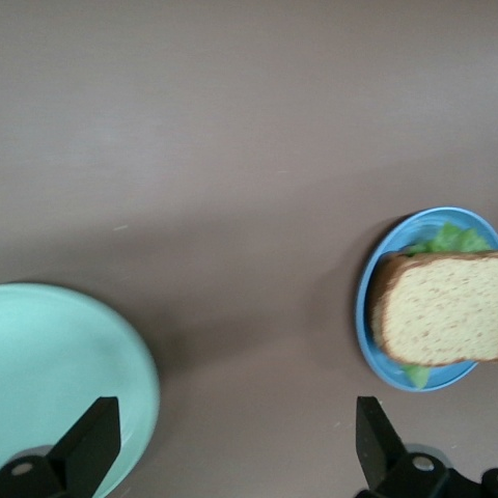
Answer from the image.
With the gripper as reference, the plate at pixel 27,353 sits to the left.
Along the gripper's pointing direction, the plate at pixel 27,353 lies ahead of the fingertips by 144 mm.
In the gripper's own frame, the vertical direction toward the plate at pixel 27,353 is down.
